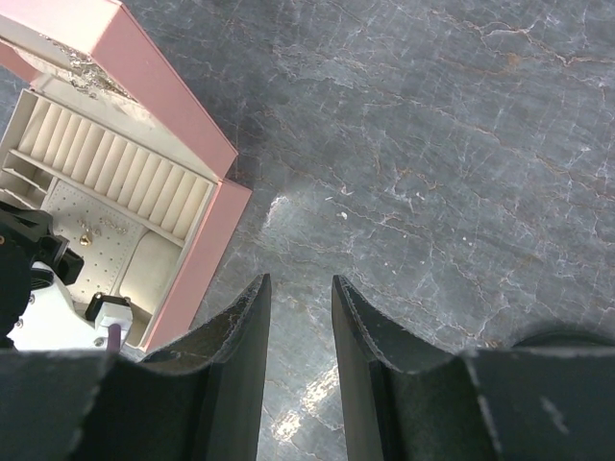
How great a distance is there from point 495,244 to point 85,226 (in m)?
0.39

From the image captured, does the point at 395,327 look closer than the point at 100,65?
Yes

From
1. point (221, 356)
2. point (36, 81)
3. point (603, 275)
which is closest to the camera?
point (221, 356)

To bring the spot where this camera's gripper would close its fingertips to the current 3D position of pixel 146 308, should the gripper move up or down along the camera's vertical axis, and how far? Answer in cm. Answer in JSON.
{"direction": "down", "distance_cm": 5.1}

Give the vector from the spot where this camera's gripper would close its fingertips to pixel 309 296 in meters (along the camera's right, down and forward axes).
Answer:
(0.006, 0.046, 0.239)

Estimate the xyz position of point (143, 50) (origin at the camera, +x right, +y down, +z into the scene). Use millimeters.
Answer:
(-79, -88, 182)

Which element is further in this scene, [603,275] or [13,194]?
[13,194]

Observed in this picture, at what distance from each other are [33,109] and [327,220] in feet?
1.03

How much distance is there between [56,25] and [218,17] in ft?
0.94

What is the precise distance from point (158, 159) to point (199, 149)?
0.10 meters

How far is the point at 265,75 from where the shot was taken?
399 mm

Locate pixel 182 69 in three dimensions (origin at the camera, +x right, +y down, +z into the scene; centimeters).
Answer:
(-13.9, -18.1, 41.9)

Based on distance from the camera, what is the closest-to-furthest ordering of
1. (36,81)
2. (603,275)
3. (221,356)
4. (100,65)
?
(221,356), (100,65), (603,275), (36,81)

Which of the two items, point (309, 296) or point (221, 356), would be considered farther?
point (309, 296)

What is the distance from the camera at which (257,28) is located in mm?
401

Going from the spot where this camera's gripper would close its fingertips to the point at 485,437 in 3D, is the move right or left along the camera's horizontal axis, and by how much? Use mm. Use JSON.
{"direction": "right", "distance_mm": 17}

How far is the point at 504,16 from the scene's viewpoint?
351 mm

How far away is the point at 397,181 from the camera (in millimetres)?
371

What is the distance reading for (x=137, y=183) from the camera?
0.35 metres

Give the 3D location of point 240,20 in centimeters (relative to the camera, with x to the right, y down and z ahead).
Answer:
(-7.1, -22.9, 40.5)

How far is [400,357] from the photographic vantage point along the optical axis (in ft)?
0.24

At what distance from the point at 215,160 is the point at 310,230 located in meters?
0.13

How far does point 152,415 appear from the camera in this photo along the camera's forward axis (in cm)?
4.4

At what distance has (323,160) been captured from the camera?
386 millimetres

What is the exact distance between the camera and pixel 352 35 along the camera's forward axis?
380 millimetres

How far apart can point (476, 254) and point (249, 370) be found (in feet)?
1.03

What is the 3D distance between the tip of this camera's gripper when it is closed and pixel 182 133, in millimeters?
146
